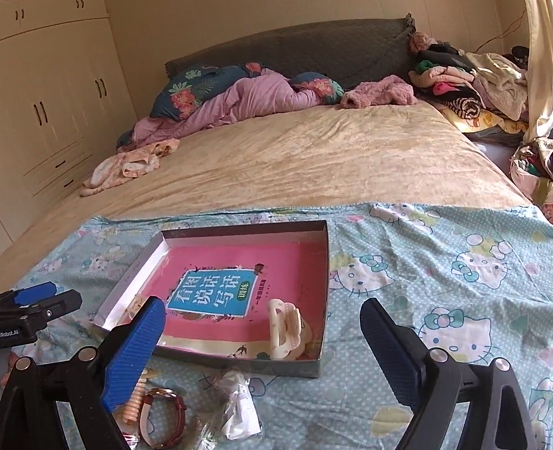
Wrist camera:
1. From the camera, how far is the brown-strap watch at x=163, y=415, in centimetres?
20.2
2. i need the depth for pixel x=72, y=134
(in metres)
1.765
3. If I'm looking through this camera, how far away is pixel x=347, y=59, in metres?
1.555
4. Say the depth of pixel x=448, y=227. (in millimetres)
361
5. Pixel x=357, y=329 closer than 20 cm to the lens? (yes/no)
no
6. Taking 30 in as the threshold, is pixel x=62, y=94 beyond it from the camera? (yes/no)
yes
